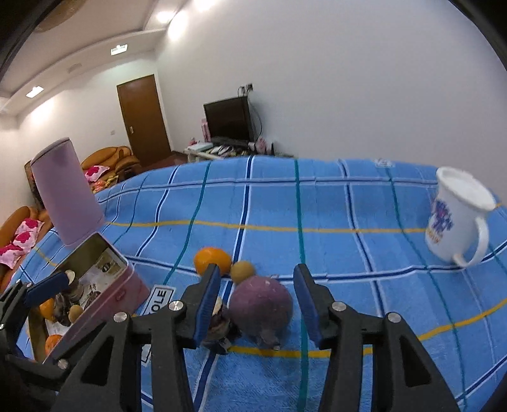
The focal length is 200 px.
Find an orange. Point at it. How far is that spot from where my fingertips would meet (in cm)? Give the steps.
Where the fingertips would meet: at (257, 272), depth ≈ 12.9 cm
Orange: at (208, 255), depth ≈ 20.2 cm
Ahead = object depth - fingertip depth = 20.2 - 12.9 = 7.3 cm
Right of the fingertips ≈ -5.1 cm
Down from the fingertips ≈ 0.3 cm
Straight-line distance = sqrt(ahead^2 + right^2 + down^2) = sqrt(7.3^2 + (-5.1)^2 + 0.3^2) = 8.9 cm
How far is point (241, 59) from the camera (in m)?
1.363
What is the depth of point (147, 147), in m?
3.599
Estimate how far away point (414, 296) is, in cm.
13.3
